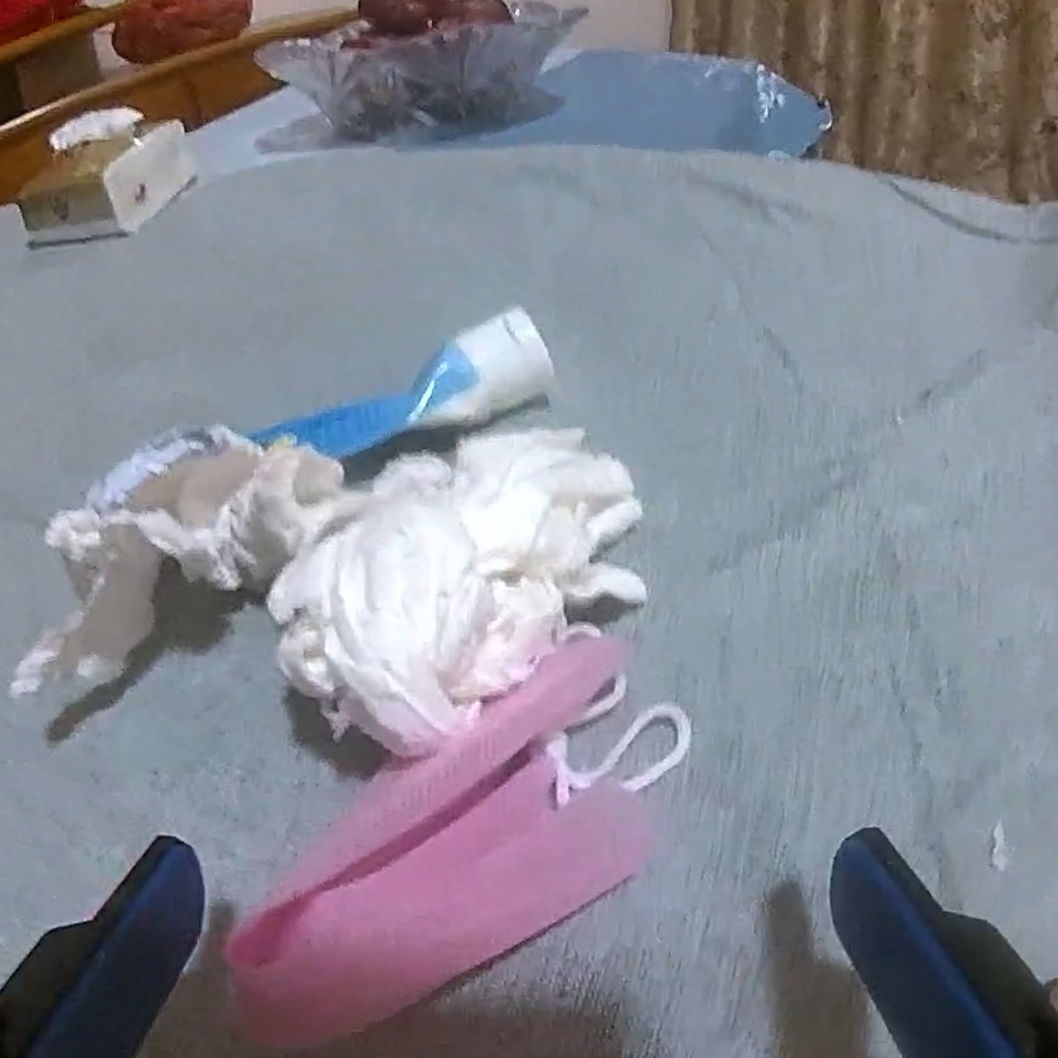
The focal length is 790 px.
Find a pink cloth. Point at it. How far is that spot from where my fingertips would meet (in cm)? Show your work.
Where the fingertips would meet: pixel (525, 832), depth ≈ 12.9 cm
Pink cloth: pixel (457, 854), depth ≈ 13.0 cm
Forward = object depth − fingertip depth = 13.0 − 12.9 = 0.1 cm
Right of the fingertips ≈ -1.2 cm
Down from the fingertips ≈ 0.4 cm
Straight-line distance = √(forward² + right² + down²) = √(0.1² + (-1.2)² + 0.4²) = 1.3 cm
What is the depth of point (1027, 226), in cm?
30.0
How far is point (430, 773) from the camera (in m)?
0.129
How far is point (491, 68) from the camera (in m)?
0.475
